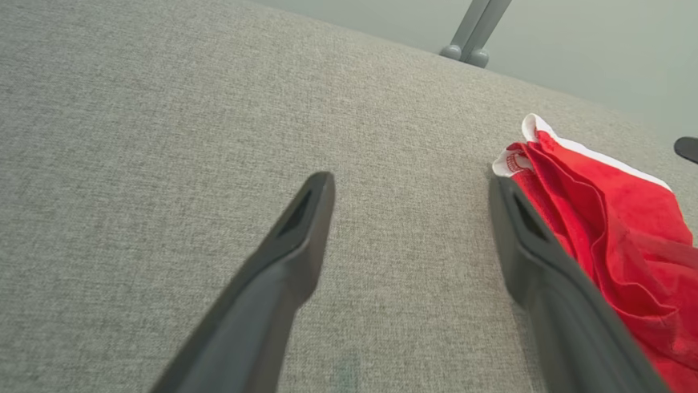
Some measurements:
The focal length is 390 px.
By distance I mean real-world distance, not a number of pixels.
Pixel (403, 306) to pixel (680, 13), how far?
Estimated: 83.3 centimeters.
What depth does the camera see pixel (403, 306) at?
Around 18.9 centimeters.
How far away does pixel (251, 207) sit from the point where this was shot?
Its depth is about 19.8 centimeters.
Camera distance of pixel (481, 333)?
The camera is 19.2 centimeters from pixel (481, 333).
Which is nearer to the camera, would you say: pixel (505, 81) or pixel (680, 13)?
Pixel (505, 81) is nearer.
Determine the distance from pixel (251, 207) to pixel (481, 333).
Approximately 12.8 centimeters.
